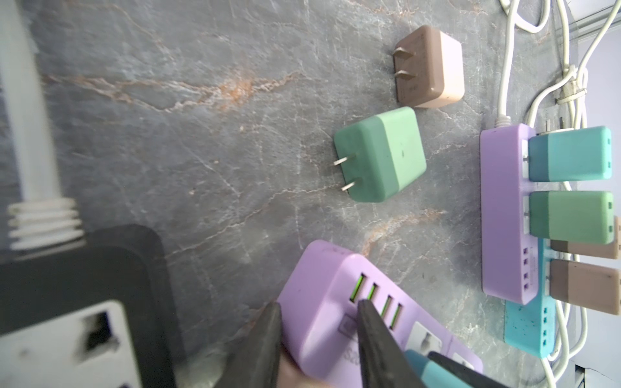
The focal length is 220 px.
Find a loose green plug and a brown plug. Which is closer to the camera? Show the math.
Loose green plug: at (379, 154), depth ≈ 11.1 cm
Brown plug: at (427, 67), depth ≈ 13.8 cm
Compare the depths: 11.1 < 13.8
Closer: loose green plug
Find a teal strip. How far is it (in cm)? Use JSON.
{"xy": [527, 332], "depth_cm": 23.7}
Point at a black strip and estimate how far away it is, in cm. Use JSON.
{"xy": [67, 285], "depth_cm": 5.1}
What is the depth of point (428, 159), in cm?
17.8
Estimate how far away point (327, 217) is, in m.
0.127
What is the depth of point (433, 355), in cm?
11.3
